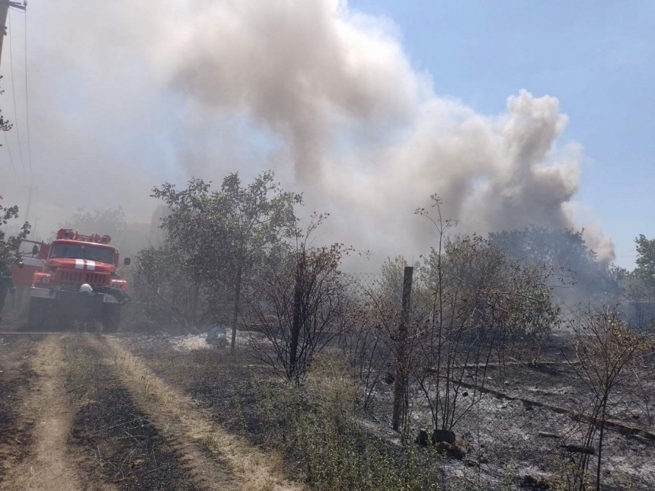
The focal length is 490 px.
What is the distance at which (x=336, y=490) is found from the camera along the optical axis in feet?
12.0

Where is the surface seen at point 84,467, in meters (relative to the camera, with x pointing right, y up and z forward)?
(-2.19, -2.01, 4.39)

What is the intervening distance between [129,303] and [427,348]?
1312cm

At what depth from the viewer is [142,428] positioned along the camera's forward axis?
208 inches

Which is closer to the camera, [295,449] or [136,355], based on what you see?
[295,449]

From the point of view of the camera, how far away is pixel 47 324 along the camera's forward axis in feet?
47.0

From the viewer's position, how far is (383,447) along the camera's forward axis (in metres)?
4.49

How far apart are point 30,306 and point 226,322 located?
5.97 meters

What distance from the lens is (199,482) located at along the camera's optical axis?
408 centimetres

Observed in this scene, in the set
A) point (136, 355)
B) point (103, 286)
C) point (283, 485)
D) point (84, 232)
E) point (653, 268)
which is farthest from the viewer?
point (84, 232)

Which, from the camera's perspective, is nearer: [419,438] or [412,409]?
[419,438]

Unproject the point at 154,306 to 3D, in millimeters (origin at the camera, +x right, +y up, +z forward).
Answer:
(-6051, -2128, 17000)

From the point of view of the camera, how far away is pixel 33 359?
927cm

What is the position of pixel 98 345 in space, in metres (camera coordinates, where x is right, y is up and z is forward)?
(-5.42, -2.38, 11.52)

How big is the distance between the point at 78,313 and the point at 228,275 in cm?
449

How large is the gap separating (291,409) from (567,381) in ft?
19.1

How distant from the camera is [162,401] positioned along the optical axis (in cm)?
645

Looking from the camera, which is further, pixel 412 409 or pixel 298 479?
pixel 412 409

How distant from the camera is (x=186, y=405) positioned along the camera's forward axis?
20.9 ft

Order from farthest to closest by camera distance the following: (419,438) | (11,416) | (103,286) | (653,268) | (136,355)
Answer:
1. (653,268)
2. (103,286)
3. (136,355)
4. (11,416)
5. (419,438)

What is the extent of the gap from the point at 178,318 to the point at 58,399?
10.0 m

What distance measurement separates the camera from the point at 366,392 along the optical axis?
6.90 m

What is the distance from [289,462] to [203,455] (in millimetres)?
846
